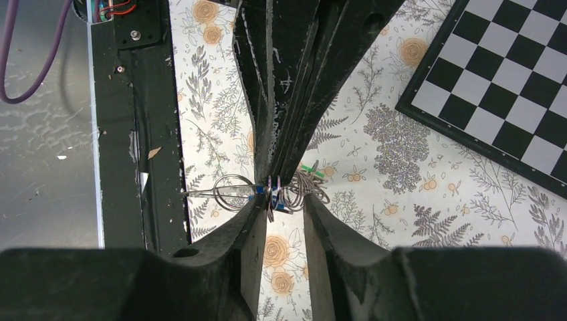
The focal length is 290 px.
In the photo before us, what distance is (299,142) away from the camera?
0.405ft

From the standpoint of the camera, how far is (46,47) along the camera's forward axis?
441 millimetres

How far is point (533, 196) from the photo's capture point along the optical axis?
1.167ft

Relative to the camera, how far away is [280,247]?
1.241 ft

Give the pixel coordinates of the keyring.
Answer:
(269, 198)

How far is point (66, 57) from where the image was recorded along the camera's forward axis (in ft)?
1.429

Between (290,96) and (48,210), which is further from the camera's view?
(48,210)

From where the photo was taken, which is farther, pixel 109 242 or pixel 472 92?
pixel 109 242

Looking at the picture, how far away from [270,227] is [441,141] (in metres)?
0.249

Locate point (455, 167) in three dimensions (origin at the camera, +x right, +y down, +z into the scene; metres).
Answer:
(0.217, 0.005, 0.368)

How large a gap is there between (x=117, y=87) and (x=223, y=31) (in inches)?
6.96

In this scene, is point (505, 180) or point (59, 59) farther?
point (59, 59)

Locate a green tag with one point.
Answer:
(308, 169)

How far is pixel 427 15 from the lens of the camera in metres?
0.392

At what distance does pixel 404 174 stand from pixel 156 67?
38.0 centimetres

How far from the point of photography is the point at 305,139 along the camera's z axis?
12.3cm

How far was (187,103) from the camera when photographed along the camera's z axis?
0.411m

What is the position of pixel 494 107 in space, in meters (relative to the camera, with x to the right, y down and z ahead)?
(0.256, -0.069, 0.351)

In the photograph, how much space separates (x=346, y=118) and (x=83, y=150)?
0.379 meters
